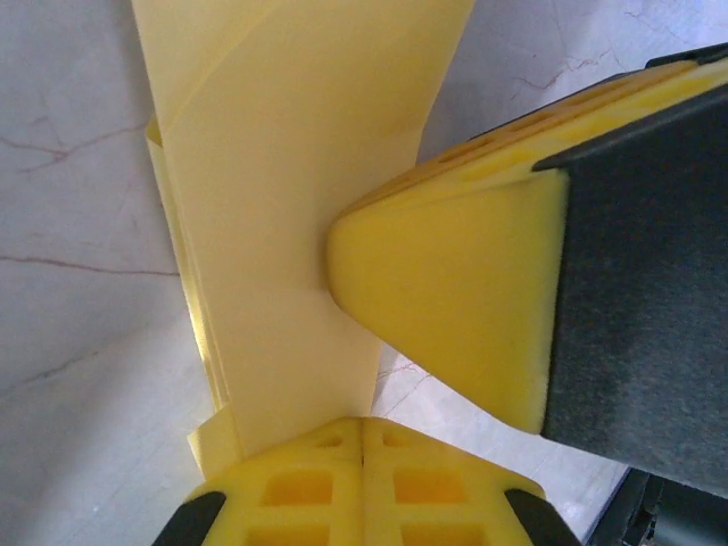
### What's the distance to the point at (342, 476) from the camera position? I need it in centimetres. Answer in JSON.
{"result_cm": 6.8}

### Find the distance between the point at (295, 187) and the camera. I need it in centimetres. Answer in JSON.
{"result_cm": 7.0}

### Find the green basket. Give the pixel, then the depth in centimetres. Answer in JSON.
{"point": null, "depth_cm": null}

